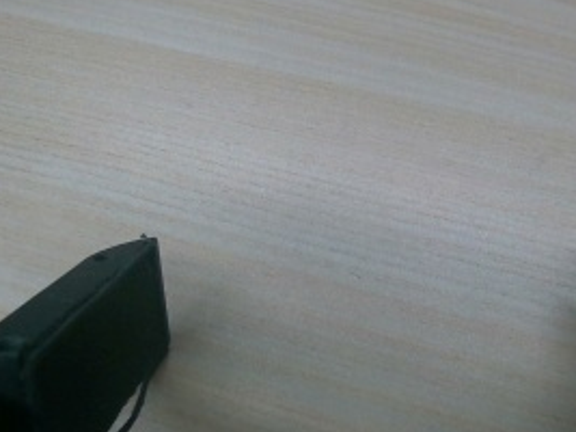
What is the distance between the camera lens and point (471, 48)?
0.432ft

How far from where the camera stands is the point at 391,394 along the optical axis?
92mm

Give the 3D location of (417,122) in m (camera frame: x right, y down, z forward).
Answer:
(0.034, -0.025, 0.121)

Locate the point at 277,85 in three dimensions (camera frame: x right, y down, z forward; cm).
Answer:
(-0.3, -3.6, 13.2)

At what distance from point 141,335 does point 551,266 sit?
0.281ft

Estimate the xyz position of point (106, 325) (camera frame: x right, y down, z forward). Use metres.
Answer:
(-0.026, 0.016, 0.070)

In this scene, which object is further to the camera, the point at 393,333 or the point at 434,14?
the point at 434,14

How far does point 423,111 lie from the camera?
0.403ft

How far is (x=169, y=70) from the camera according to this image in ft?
0.456

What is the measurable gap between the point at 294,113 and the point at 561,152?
7.0 centimetres

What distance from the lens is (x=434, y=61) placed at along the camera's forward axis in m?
0.131

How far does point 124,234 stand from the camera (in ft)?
0.382

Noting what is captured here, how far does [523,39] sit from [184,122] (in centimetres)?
10.0

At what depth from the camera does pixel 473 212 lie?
108 mm

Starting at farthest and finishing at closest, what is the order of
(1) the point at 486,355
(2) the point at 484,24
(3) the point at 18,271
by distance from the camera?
1. (2) the point at 484,24
2. (3) the point at 18,271
3. (1) the point at 486,355

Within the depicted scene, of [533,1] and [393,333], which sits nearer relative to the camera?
[393,333]

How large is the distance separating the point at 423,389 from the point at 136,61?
11.8 cm

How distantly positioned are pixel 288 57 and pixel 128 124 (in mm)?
48

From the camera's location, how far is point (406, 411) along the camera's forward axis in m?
0.090

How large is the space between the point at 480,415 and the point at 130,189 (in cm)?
9.6

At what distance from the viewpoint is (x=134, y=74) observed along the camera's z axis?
0.140m

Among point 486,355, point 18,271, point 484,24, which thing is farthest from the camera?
point 484,24

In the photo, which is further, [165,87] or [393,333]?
[165,87]
